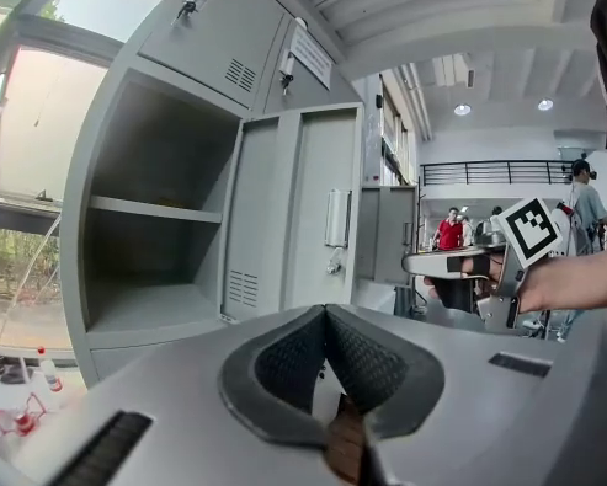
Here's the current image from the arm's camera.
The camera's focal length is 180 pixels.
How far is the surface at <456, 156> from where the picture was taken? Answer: roughly 436.5 cm
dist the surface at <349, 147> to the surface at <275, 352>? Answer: roughly 29.4 cm
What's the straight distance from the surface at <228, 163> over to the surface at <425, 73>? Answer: roughly 542.6 cm
